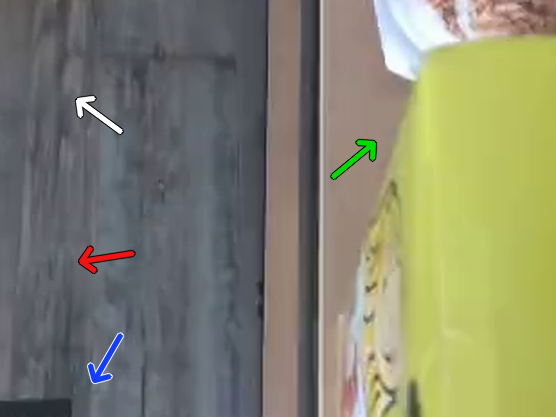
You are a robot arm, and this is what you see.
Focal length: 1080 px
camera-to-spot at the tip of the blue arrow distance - 1001 mm
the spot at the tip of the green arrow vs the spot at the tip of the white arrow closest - the spot at the tip of the green arrow
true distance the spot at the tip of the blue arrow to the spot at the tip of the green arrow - 752 mm
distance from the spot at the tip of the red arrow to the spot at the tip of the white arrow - 166 mm
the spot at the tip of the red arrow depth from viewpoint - 1038 mm
